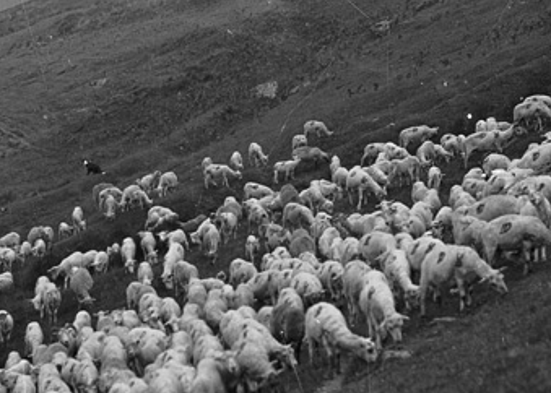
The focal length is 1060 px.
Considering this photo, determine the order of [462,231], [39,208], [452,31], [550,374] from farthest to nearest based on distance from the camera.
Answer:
[452,31]
[39,208]
[462,231]
[550,374]

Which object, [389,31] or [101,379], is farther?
[389,31]

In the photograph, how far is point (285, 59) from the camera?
63.7m

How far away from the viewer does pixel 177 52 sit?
69.4 metres

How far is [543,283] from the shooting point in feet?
58.7

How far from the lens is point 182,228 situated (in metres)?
30.6

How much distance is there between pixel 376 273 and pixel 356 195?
11456 mm

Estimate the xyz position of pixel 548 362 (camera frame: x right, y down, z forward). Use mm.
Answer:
(3451, 2131, 13809)

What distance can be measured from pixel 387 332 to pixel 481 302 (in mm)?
1935

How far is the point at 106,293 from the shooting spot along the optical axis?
89.8 feet

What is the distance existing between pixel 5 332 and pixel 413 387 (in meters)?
13.8

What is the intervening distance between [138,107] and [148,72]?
7271 mm

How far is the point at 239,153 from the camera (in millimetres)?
40544

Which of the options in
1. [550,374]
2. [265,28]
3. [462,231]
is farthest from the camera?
[265,28]

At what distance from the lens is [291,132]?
4243 cm

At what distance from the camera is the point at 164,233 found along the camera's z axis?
29.8 meters

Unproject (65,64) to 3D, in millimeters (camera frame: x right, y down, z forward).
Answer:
(-15190, -9640, 76288)

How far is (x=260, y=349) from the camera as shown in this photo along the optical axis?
17159mm

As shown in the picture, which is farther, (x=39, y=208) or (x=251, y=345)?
(x=39, y=208)

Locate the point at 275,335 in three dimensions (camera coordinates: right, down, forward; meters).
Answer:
(0.00, 2.50, 18.99)

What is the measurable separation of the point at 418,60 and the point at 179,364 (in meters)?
32.3

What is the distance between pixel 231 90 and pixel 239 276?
35.7 metres
